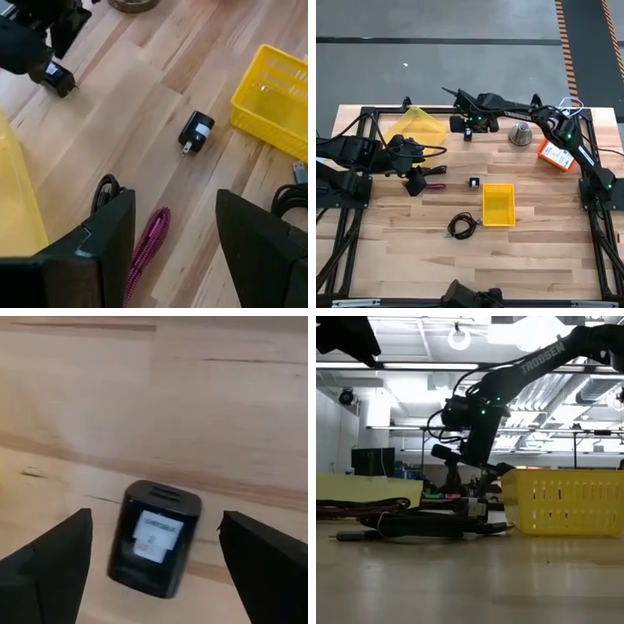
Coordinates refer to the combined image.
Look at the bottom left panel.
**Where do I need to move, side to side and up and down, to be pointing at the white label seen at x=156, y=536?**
0.2cm to the left and 0.3cm down

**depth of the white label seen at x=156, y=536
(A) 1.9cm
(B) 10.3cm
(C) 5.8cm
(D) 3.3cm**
B

